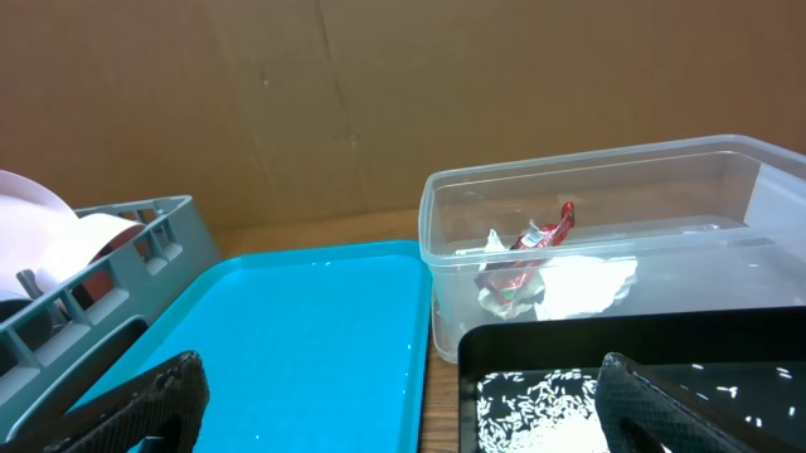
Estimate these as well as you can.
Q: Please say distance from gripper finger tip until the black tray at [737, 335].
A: approx 297 millimeters
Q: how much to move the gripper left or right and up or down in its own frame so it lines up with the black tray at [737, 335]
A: 230 millimeters right, then 112 millimeters down
